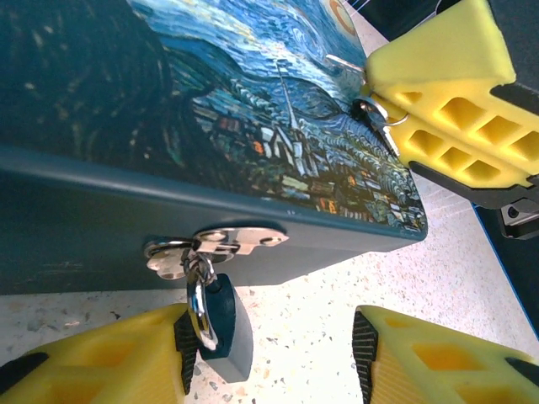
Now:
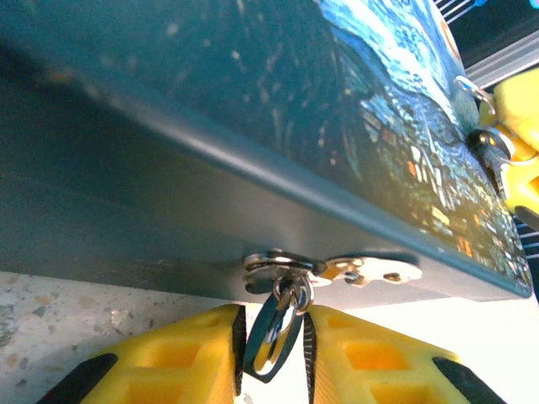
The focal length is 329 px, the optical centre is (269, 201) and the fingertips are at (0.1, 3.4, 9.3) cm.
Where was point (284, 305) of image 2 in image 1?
[193, 282]
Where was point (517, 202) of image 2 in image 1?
[408, 158]
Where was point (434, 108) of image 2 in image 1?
[306, 87]
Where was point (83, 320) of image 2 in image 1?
[15, 322]
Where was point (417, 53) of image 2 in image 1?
[288, 39]
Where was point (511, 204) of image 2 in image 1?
[404, 161]
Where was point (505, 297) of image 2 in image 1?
[401, 243]
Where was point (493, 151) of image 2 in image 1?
[373, 116]
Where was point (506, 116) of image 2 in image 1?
[374, 84]
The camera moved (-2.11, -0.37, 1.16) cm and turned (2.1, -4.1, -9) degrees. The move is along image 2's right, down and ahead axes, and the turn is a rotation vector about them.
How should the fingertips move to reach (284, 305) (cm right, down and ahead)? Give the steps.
In image 1: (193, 282)
Lens distortion: small
Corrected for the turn = (193, 282) rotated by (-2.1, 4.1, 9) degrees = (204, 283)
Parallax in x = 204 - 284 = -80 px
Pixels from centre = 204 - 269 = -65 px
Depth = (focal length × move right - pixels from centre × move ahead) / parallax = (329 × (-2.11) - (-65) × 1.16) / (-80) = (-694.19 - (-75.4)) / (-80) = -618.79 / (-80) = 7.7 cm
Right of the camera = (x - centre x) × depth / focal length = (284 - 269) × 7.7 / 329 = 0.4 cm
Down from the camera = (y - centre y) × depth / focal length = (305 - 201) × 7.7 / 329 = 2.4 cm
Offset = (right, down, depth) - fingertips = (0.4, 2.4, 7.7) - (0.1, 3.4, 9.3) = (0.3, -1.0, -1.6) cm
Between the fingers? maybe
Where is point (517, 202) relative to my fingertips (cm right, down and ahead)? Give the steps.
In image 1: (408, 158)
Lens distortion: small
Corrected for the turn = (408, 158) rotated by (-2.1, 4.1, 9) degrees = (440, 194)
Parallax in x = 440 - 517 = -77 px
Pixels from centre = 440 - 269 = 171 px
Depth = (focal length × move right - pixels from centre × move ahead) / parallax = (329 × (-2.11) - 171 × 1.16) / (-77) = (-694.19 - 198.36) / (-77) = -892.55 / (-77) = 11.6 cm
Right of the camera ≈ 8.9 cm
Down from the camera ≈ 0.0 cm
Offset = (right, down, depth) - fingertips = (8.9, 0.0, 11.6) - (0.1, 3.4, 9.3) = (8.8, -3.4, 2.3) cm
Between the fingers? no
